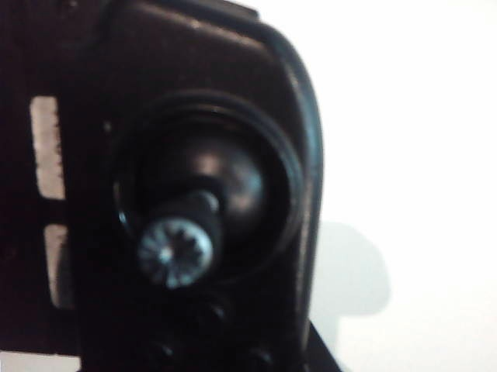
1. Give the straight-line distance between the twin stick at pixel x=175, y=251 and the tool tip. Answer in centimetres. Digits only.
4.6
